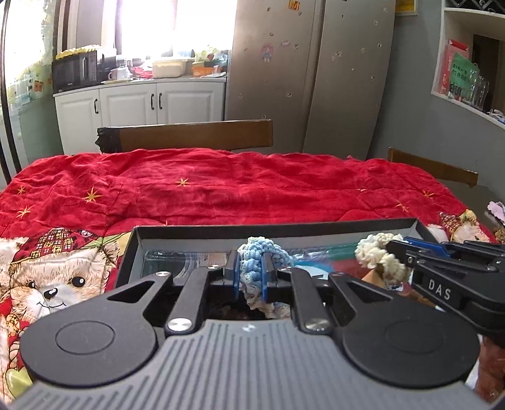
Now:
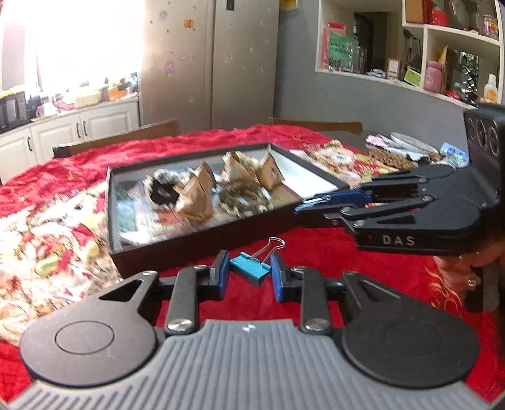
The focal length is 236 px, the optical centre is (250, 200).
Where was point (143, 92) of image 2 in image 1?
[232, 74]
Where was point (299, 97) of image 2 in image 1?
[408, 119]
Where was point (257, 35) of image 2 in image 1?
[371, 36]
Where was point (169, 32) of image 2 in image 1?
[271, 10]
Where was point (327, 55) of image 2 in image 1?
[448, 78]
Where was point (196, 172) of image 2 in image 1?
hidden
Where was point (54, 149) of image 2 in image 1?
[100, 132]
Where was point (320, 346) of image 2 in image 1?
on the gripper
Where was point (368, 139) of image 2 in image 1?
[489, 207]
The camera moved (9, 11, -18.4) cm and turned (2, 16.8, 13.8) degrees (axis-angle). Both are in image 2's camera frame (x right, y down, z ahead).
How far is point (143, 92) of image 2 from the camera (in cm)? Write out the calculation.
Same point in image 1: (232, 74)
Lens distortion: too large to triangulate
Depth ~ 115.7 cm
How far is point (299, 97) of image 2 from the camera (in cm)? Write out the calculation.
Same point in image 1: (408, 119)
Lens distortion: too large to triangulate
Depth ~ 143.5 cm
